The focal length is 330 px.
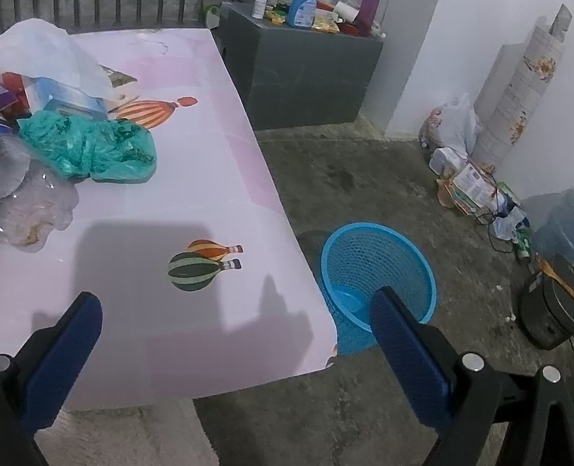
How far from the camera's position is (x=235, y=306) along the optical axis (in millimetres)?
219

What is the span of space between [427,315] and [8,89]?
722mm

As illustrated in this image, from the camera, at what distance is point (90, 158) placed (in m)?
0.227

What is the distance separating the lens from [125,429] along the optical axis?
0.571 ft

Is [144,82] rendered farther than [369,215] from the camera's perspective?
No

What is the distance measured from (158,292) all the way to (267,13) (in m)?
1.073

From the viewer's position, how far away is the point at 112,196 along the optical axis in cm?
24.4

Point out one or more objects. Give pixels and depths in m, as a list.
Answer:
- blue basket [377,273]: 0.786 m

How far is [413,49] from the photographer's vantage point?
1.151 metres

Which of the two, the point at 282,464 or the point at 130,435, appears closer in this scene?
the point at 130,435

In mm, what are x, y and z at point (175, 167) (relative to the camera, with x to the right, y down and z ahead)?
(-101, -60, 285)

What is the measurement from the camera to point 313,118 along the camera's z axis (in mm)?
1311

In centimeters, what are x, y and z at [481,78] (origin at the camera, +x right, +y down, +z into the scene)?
(104.6, -75.1, 136.2)

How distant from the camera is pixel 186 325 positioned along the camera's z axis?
200mm

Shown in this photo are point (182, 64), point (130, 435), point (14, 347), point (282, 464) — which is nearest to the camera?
point (14, 347)

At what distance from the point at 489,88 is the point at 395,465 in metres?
1.665

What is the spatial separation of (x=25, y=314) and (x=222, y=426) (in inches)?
21.02

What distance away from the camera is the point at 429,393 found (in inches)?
2.92
